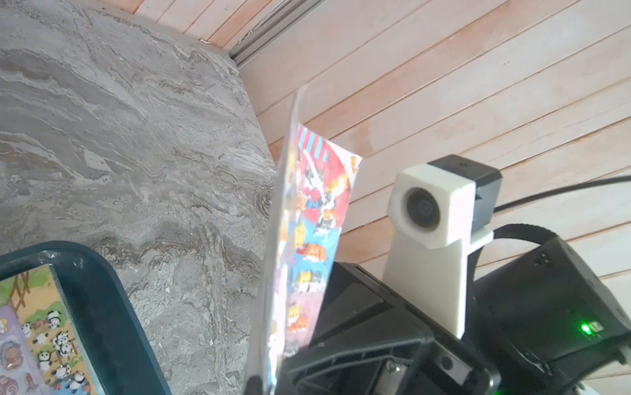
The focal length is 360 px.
Is the surface at column 490, row 98 located more distant from the camera compared to the surface at column 433, row 318?

Yes

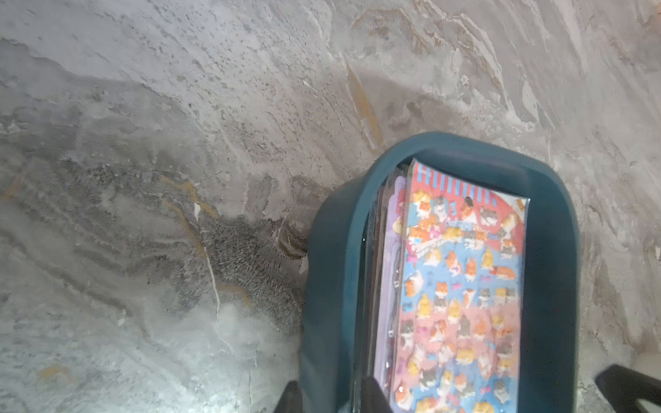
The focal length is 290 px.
Is the surface at column 233, row 8 located more distant from the camera compared to the surface at column 615, row 154?

No

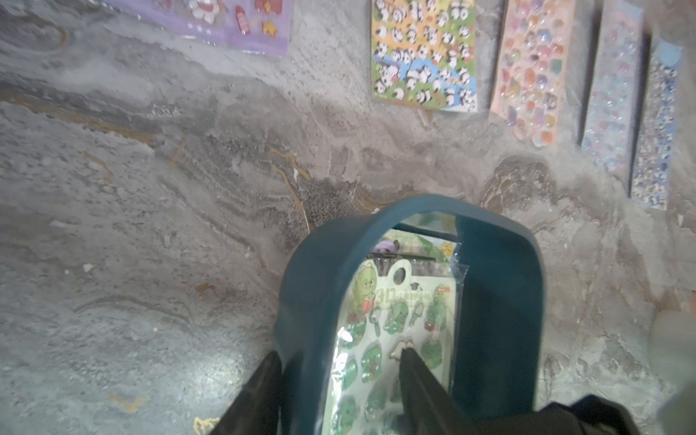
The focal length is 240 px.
Is the surface at column 249, row 373 located more distant from the camera compared to the surface at column 547, row 202?

No

